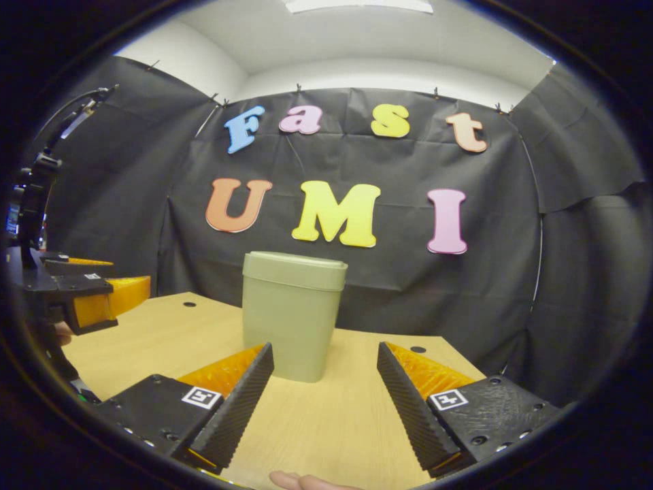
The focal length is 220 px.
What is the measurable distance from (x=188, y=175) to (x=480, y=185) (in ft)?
4.664

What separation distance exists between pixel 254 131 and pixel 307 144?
0.342 m

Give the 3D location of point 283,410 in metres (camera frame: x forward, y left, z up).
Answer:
(0.276, 0.080, -0.340)

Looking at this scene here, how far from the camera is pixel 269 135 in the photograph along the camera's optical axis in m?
0.979

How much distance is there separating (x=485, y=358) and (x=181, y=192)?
172.2 cm

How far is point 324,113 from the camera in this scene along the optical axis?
0.960 meters

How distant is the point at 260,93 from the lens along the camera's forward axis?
1083 mm

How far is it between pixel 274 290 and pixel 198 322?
43.8cm

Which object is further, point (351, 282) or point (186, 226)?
point (186, 226)

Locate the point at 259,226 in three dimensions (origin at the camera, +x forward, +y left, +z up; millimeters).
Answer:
(911, 291, 94)

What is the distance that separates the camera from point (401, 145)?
86.2cm

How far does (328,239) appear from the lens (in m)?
0.881

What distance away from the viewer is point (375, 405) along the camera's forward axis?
309 mm

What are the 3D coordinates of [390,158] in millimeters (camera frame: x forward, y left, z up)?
(873, -285, 440)

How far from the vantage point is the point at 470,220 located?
0.719m

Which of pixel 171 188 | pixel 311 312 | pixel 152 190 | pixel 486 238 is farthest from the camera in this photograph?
pixel 171 188

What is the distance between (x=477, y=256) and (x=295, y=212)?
78.4 cm

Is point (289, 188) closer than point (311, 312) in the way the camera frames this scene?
No

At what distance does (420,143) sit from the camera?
2.744 ft

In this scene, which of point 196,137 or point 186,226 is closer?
point 186,226

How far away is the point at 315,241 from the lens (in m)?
0.889

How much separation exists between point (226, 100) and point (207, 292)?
1.460 meters

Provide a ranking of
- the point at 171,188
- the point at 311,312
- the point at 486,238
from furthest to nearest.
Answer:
the point at 171,188
the point at 486,238
the point at 311,312
